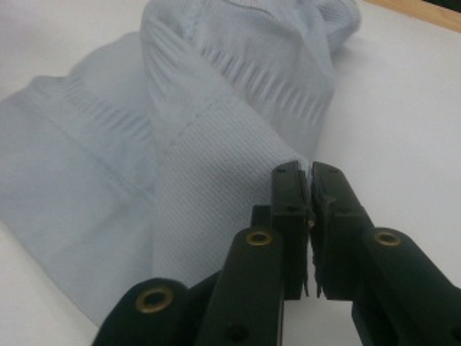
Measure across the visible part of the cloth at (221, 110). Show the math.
True size ~ 28.2 cm
Opposite edges: (21, 243), (358, 21)
Size in pixels = sqrt((358 - 21)**2 + (243 - 21)**2) = 404 px
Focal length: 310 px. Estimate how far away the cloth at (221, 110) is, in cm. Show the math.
Depth = focal length * true size / size in pixels = 310 * 28.2 / 404 = 21.6 cm
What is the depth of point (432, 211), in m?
0.21
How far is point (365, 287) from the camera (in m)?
0.07
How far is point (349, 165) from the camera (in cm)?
22.3
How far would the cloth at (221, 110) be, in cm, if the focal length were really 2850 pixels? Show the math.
Depth = focal length * true size / size in pixels = 2850 * 28.2 / 404 = 198.9 cm
